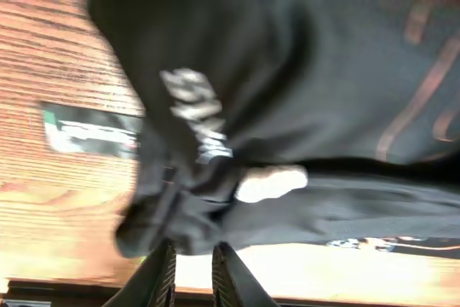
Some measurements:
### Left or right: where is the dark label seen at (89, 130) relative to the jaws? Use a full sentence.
Horizontally, the dark label seen at (89, 130) is offset from the gripper to the left.

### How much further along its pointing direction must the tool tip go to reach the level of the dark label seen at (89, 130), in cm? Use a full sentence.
The dark label seen at (89, 130) lies ahead of the gripper tips, along the gripper axis, by 5.4 centimetres.

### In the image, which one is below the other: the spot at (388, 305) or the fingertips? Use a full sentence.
The spot at (388, 305) appears below the fingertips in the image.

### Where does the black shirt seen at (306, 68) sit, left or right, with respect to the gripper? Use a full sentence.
To center on the black shirt seen at (306, 68), the arm must translate right.

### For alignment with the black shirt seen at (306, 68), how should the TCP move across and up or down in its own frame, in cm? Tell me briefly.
The gripper should go 4.2 centimetres right and 5.5 centimetres up.

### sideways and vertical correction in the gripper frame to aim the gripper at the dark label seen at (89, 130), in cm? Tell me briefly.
It's 5.1 centimetres left and 2.3 centimetres up.

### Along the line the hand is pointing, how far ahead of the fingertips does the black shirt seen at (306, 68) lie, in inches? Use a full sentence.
Counting only the direction the gripper points, the black shirt seen at (306, 68) is ahead of the jaw tips by 1.4 inches.

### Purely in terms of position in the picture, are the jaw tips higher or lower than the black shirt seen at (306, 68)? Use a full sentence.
In the picture, the jaw tips appear lower than the black shirt seen at (306, 68).

